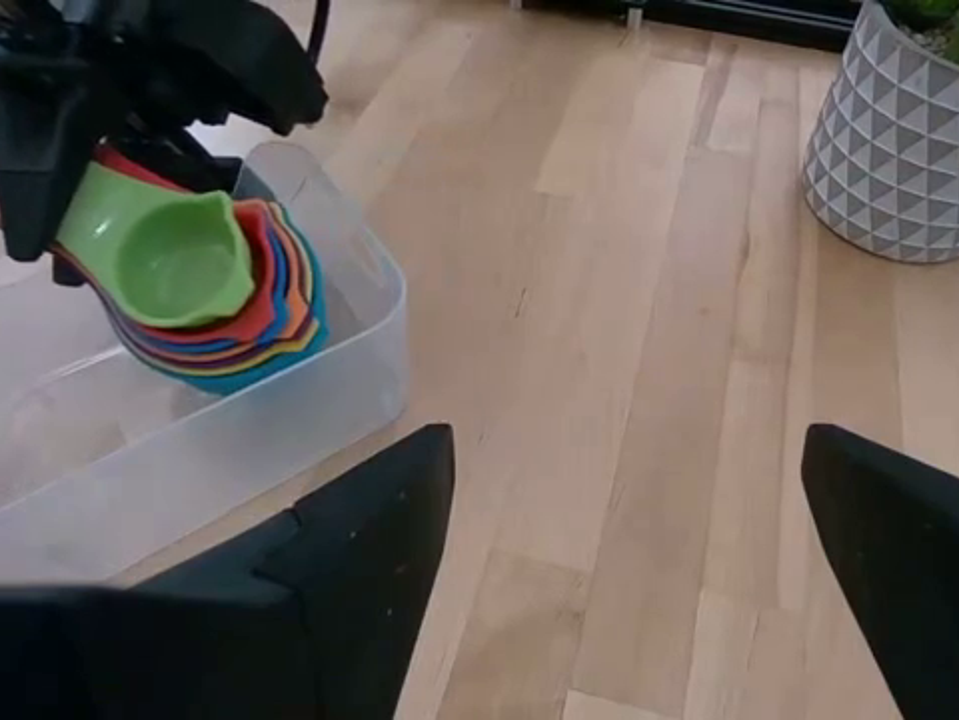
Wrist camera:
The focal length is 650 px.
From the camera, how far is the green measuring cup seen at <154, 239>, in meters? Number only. 0.267
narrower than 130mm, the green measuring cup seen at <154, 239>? Yes.
